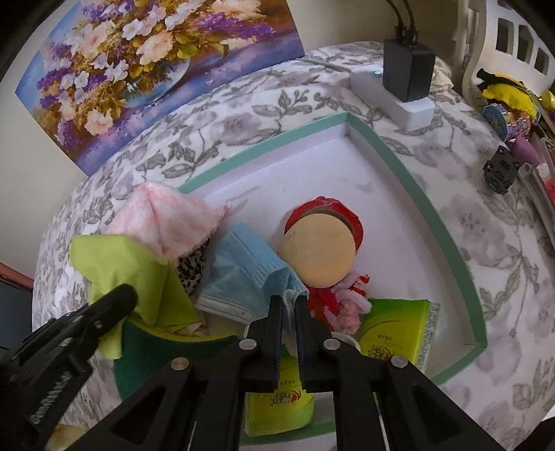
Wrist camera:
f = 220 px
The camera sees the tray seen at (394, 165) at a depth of 15.5 centimetres.
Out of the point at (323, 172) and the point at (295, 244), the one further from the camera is the point at (323, 172).
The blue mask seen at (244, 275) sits 13.2 centimetres from the camera.
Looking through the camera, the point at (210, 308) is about 14.2 centimetres away.
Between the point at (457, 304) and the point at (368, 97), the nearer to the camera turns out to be the point at (457, 304).
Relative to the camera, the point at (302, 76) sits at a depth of 28.4 centimetres.
